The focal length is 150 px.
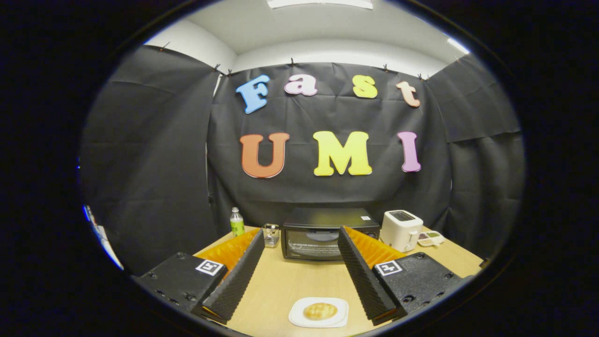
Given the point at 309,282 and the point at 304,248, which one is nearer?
the point at 309,282

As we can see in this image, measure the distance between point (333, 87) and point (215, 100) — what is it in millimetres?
880

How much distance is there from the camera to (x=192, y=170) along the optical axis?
2.518 ft

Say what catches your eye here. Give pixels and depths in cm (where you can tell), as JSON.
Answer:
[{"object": "bright light panel", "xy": [354, 3]}, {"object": "bun", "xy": [320, 311]}, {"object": "white ceiling", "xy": [299, 27]}, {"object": "pale wooden table", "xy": [290, 280], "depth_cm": 38.4}, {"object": "shut oven", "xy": [327, 234], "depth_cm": 44.3}]

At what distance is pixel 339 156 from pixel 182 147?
95.7cm

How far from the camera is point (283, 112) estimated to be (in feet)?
3.068

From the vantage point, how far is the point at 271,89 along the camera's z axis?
94.9 cm

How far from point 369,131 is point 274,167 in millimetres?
658

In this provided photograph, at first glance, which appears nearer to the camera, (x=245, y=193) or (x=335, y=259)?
(x=335, y=259)

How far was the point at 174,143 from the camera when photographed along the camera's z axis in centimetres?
63.0

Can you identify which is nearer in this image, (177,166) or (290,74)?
(177,166)

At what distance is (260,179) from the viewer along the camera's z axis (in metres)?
0.901

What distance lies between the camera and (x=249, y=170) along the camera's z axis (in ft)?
2.988

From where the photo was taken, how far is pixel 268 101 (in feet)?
3.111

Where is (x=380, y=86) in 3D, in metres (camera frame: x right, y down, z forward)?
(0.593, -0.769, 0.869)

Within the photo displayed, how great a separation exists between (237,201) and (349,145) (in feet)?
2.633

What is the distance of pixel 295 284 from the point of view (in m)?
0.362

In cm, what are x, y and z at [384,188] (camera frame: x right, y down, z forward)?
(48.9, 9.7, 82.0)
